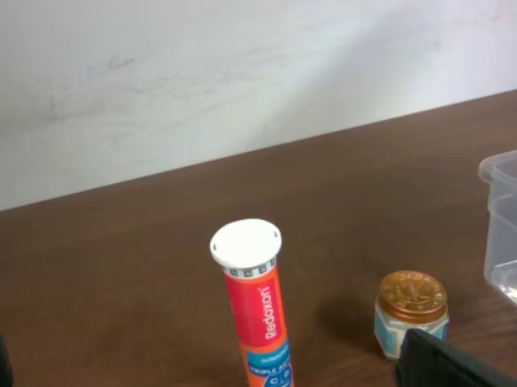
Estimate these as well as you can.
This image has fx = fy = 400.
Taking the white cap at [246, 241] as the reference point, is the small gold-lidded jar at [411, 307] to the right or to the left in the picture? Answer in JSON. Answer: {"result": "right"}
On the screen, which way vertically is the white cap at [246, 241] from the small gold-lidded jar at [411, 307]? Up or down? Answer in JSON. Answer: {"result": "up"}
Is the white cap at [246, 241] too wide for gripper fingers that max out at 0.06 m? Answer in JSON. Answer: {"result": false}
